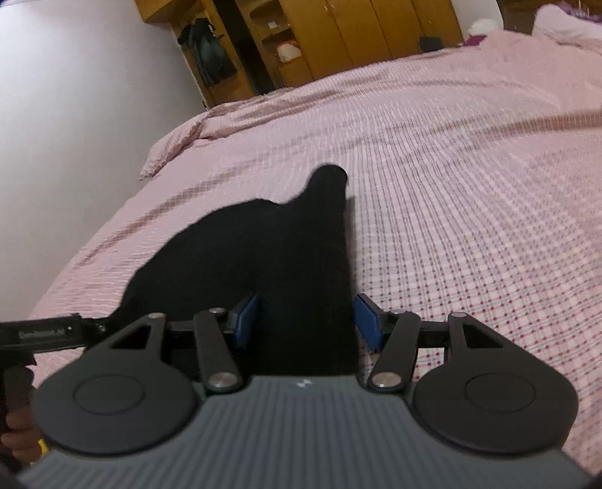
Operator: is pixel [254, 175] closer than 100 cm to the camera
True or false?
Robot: True.
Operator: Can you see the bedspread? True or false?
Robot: True.
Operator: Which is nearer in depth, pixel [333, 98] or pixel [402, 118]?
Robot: Pixel [402, 118].
